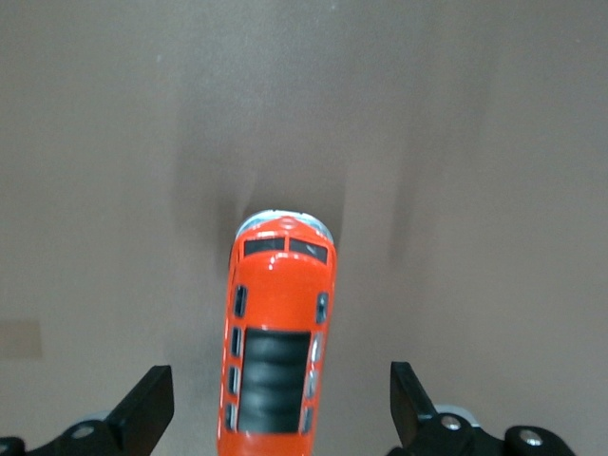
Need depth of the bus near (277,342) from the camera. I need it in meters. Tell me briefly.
The bus near (277,342) sits 0.154 meters from the camera.
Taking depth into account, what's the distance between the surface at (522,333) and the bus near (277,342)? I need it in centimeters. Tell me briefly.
The Euclidean distance from the surface at (522,333) to the bus near (277,342) measures 15.6 centimeters.
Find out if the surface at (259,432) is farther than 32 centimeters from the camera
no
